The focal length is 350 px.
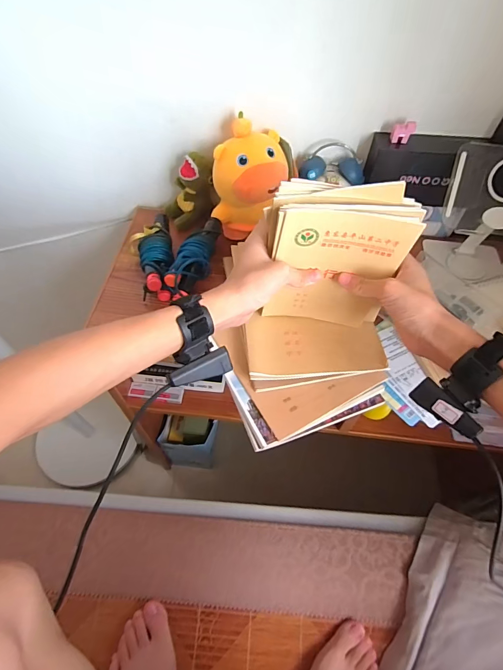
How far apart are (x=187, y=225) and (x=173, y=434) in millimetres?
661

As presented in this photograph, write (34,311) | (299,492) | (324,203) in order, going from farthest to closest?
1. (299,492)
2. (34,311)
3. (324,203)

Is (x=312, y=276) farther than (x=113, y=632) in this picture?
No

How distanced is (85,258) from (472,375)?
86.1 centimetres

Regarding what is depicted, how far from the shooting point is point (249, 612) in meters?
0.557

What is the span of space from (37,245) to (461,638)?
3.354 feet

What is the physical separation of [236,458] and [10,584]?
41.63 inches

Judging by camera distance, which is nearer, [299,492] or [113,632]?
[113,632]

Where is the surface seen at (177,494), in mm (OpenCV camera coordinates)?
(-246, 533, 1166)

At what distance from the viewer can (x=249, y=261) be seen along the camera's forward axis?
40.6cm

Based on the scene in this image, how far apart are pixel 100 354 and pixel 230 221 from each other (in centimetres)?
40.2

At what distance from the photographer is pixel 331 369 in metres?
0.477

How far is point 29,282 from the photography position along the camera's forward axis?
77.5cm

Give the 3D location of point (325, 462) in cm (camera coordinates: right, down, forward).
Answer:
(26.2, 45.2, 124.1)

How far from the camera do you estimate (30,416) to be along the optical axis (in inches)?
10.43

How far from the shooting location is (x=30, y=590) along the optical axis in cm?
23.7

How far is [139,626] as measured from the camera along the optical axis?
534 mm

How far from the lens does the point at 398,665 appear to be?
0.511 metres

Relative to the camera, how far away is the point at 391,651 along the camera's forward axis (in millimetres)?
527

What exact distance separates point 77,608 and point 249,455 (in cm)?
75.3

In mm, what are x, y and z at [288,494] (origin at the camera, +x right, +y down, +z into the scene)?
(132, 569, 1244)

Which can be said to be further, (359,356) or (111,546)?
(111,546)

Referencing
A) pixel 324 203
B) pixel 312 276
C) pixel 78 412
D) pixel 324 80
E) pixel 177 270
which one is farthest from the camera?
pixel 78 412
